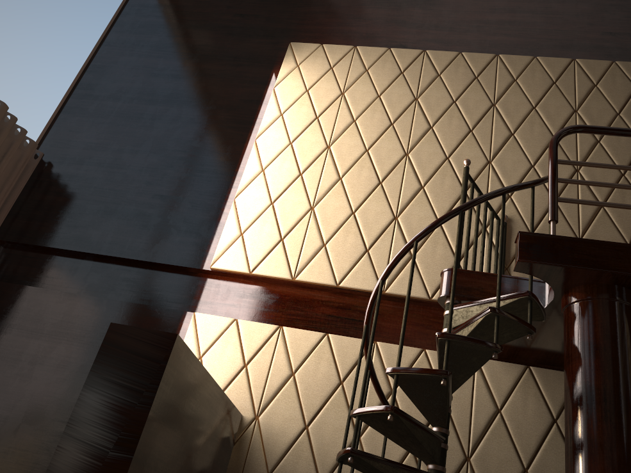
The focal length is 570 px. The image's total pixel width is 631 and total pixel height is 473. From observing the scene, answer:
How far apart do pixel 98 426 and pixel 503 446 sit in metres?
2.12

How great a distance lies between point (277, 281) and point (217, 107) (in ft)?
5.82

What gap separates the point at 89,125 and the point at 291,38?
6.37 ft

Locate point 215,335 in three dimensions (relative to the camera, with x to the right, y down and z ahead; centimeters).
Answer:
(-64, 63, 363)

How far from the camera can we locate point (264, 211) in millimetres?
4139

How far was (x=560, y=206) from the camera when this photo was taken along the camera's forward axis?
3.89m

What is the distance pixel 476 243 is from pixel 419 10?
281 cm

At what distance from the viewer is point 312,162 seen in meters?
4.34

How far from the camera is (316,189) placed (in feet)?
13.7

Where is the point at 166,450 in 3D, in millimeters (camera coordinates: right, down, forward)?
(-617, 887, 2347)

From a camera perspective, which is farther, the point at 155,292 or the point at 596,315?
the point at 155,292

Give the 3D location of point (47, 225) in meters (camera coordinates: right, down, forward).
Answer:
(-2.03, -0.08, 4.30)

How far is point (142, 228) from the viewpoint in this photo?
13.8 ft

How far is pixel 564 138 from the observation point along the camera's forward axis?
4.20 metres

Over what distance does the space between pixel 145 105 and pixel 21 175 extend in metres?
1.15

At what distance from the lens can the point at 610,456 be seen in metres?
2.15

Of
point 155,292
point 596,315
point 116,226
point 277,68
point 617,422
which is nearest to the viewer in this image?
point 617,422

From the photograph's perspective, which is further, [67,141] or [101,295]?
[67,141]

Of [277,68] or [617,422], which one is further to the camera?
[277,68]

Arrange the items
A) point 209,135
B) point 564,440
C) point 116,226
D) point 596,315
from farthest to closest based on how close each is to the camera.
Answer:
point 209,135
point 116,226
point 564,440
point 596,315

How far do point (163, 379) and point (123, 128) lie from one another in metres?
3.11

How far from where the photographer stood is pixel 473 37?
16.2 ft

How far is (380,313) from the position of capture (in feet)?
12.1
